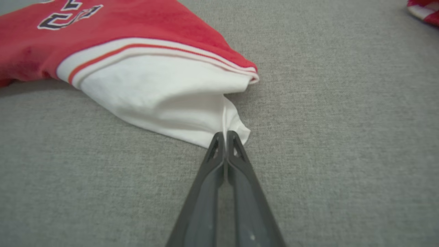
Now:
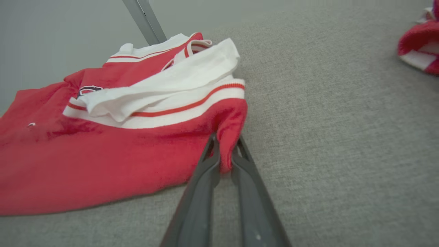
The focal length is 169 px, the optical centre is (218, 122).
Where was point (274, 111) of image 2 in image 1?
[305, 25]
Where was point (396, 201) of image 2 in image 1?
[388, 83]
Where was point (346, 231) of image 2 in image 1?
[352, 93]
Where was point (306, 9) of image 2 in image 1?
out of view
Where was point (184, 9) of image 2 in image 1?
out of view
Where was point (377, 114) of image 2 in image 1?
[384, 38]
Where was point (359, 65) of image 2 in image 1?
[375, 9]
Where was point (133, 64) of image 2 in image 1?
out of view
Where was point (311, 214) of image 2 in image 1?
[328, 83]
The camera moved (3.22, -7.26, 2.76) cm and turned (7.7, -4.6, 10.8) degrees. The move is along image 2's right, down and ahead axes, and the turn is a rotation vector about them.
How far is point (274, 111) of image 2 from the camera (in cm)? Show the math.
In image 1: (305, 25)
Lens distortion: small
Corrected for the turn = (305, 25) rotated by (-7.7, 4.6, -10.8) degrees = (298, 35)
Parallax in y = 35 - 111 = -76 px
Pixels from centre = 35 - 122 = -87 px
Depth = (focal length * move down - pixels from centre * move ahead) / parallax = (169 * (-7.26) - (-87) * 2.76) / (-76) = (-1226.94 - (-240.12)) / (-76) = -986.82 / (-76) = 13.0 cm
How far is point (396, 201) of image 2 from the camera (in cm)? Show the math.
In image 1: (388, 83)
Lens distortion: too large to triangulate
Estimated depth ~ 7.7 cm
